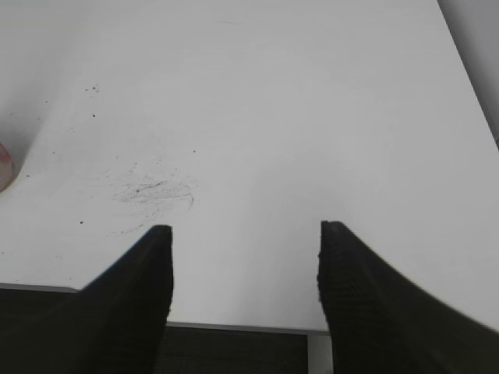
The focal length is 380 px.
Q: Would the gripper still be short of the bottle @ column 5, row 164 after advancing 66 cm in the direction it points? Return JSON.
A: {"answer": false}
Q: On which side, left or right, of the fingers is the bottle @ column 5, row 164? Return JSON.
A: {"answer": "left"}
